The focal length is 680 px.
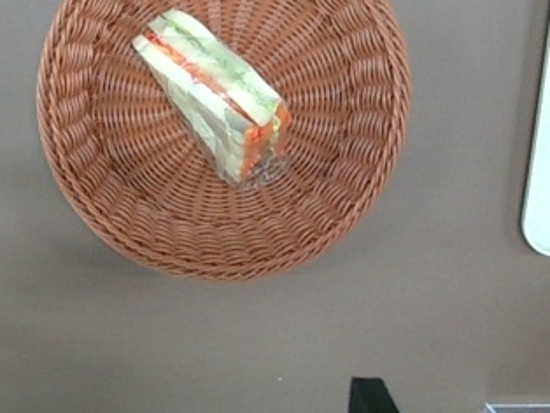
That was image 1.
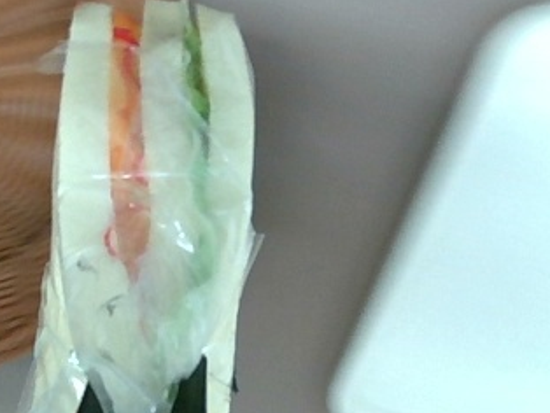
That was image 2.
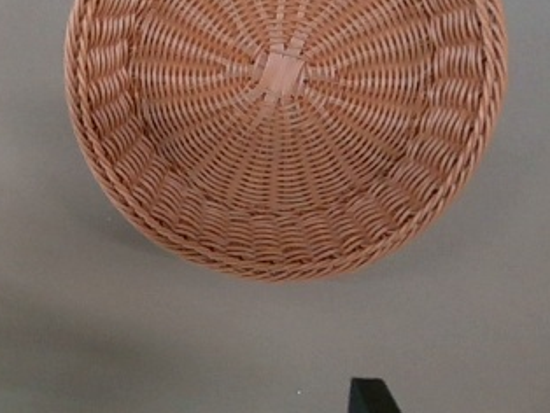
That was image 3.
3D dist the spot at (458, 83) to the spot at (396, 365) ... 0.241 meters
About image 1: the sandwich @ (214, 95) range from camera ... 0.471 meters
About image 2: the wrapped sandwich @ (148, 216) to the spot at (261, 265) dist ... 0.240 meters
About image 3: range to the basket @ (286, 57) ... 0.488 meters
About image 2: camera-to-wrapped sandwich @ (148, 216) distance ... 0.140 meters
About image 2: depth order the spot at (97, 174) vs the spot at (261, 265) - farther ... the spot at (261, 265)
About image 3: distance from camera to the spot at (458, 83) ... 0.475 meters
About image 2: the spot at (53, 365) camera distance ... 0.140 meters
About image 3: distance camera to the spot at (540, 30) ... 0.498 meters
